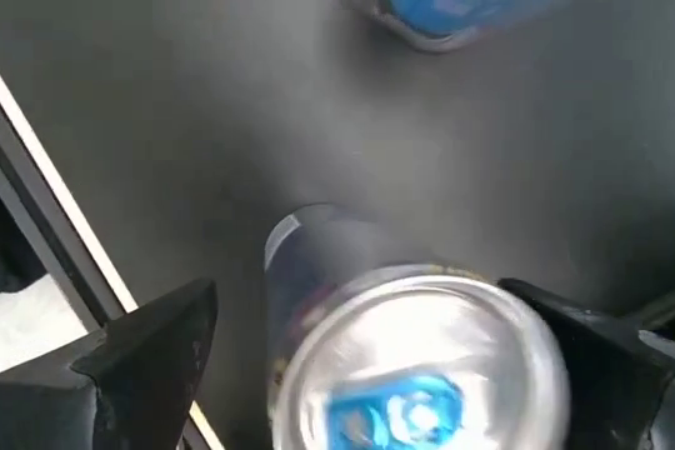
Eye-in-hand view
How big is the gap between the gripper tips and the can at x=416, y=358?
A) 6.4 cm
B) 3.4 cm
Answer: B
